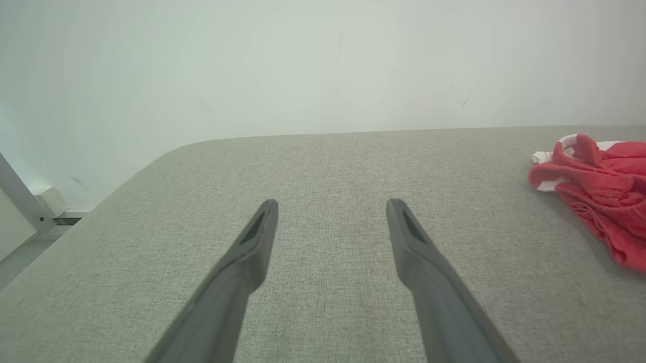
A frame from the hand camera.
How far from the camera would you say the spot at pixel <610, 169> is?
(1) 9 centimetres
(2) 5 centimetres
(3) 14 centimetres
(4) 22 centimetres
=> 4
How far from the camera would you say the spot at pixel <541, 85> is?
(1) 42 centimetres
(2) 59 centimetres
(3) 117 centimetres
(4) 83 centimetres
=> 2
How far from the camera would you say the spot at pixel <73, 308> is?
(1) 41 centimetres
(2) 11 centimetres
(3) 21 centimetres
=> 3
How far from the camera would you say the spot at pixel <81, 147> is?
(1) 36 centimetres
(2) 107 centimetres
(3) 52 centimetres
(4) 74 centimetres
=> 4
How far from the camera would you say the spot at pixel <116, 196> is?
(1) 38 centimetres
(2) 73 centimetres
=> 1
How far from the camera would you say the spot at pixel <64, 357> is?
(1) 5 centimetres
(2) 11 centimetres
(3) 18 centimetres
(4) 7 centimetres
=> 3
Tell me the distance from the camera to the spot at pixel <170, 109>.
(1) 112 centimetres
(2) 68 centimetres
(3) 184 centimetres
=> 2
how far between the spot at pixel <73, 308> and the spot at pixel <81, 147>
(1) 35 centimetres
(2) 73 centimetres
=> 2
